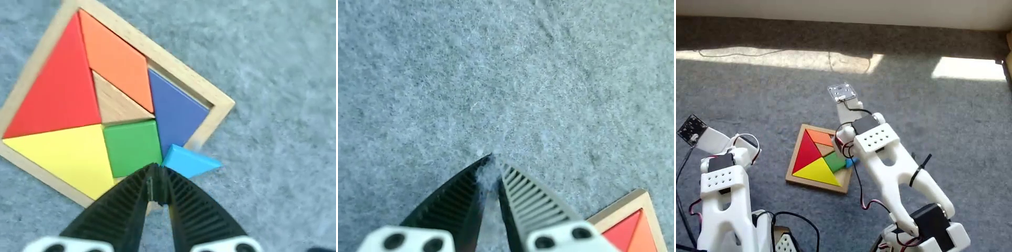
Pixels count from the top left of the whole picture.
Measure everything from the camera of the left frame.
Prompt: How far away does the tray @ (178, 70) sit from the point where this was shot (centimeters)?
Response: That's 15 centimeters.

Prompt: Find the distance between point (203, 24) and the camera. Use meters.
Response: 0.15 meters or so.

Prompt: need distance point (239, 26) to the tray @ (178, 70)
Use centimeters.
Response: I'd say 5 centimeters.

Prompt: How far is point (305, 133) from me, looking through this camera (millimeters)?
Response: About 162 millimeters from the camera.

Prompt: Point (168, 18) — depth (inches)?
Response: It's roughly 6 inches from the lens.

